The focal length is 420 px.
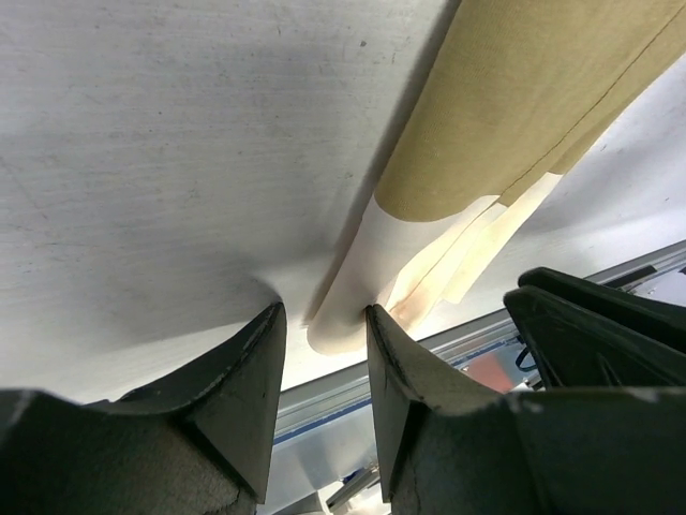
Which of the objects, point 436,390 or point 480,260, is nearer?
point 436,390

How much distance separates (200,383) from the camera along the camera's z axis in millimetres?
79

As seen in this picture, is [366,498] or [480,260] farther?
[366,498]

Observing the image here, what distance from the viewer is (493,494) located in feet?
0.120

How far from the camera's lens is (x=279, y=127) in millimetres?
89

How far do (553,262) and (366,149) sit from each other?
0.214 metres

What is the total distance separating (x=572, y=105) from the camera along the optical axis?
0.117 m

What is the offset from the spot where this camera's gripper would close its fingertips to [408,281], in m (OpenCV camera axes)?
(0.031, -0.010, 0.013)

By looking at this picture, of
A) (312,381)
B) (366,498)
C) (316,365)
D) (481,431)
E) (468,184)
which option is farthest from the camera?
(366,498)

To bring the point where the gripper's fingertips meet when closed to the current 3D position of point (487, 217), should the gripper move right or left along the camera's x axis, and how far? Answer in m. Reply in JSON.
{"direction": "right", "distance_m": 0.056}

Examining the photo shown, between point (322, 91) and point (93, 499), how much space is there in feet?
0.251

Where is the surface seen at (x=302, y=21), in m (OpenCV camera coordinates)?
(-0.007, -0.042, 0.073)

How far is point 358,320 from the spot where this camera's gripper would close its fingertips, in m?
0.019

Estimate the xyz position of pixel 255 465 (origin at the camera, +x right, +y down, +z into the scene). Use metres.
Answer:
(-0.020, 0.047, 0.098)

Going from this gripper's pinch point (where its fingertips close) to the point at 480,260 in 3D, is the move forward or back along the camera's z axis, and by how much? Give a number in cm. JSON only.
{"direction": "forward", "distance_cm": 2.7}

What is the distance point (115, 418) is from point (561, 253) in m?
0.276

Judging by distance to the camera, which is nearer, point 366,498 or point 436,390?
point 436,390

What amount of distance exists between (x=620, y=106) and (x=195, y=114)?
0.126m

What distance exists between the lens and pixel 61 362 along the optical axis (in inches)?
4.60

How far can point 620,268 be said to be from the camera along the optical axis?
40.2cm

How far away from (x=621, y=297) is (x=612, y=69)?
0.088 m

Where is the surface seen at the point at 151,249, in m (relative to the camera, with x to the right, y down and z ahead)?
(-0.045, -0.003, 0.099)

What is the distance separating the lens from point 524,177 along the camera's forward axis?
0.449 feet

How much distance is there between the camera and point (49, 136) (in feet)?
0.225

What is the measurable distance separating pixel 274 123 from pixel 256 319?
60 millimetres

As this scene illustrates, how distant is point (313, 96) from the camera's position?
8.6 cm

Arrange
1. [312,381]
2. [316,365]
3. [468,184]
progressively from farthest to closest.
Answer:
[312,381], [316,365], [468,184]
